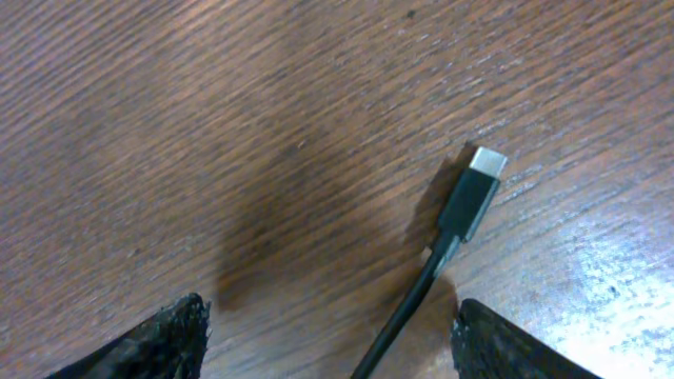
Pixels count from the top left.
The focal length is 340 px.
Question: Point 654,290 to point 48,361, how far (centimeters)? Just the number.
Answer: 18.9

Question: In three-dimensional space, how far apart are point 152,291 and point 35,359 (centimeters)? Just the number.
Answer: 4.7

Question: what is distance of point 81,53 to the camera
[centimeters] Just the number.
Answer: 10.7

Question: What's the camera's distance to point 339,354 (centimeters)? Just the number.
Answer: 10.5

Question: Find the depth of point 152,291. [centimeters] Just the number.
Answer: 10.8

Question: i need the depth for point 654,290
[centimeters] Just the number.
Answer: 9.8

